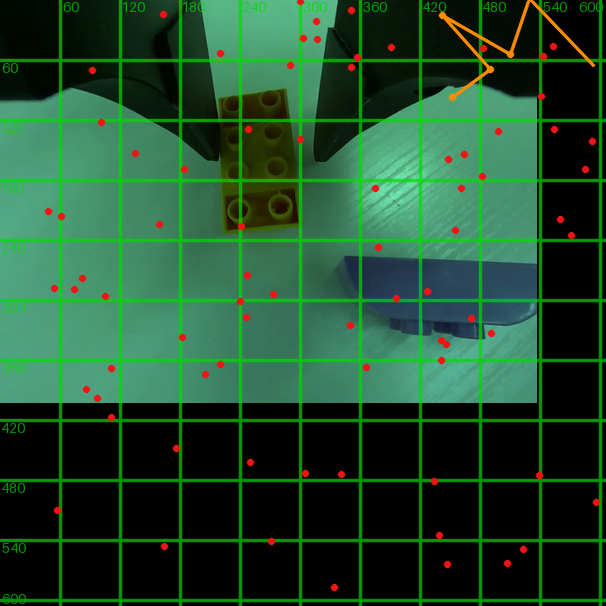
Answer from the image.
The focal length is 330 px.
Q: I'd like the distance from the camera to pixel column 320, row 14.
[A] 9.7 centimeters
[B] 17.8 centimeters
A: B
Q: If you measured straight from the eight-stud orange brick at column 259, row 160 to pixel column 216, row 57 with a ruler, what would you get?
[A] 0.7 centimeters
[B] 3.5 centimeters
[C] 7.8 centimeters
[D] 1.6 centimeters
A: C
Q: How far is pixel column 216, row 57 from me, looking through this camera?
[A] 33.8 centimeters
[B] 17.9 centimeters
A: B
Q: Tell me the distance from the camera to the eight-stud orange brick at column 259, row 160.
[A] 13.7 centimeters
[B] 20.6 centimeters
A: A
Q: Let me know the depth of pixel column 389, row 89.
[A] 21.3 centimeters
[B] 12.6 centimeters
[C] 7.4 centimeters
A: C
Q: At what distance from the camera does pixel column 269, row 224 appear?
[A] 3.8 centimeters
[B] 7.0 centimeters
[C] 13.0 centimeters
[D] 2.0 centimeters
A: C
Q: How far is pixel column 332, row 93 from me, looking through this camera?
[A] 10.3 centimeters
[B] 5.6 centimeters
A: A
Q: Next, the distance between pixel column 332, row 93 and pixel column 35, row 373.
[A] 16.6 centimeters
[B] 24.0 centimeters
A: A
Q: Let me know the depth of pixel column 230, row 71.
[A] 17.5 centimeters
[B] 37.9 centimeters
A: A
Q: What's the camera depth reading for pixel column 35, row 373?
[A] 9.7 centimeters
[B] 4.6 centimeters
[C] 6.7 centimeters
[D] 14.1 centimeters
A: D
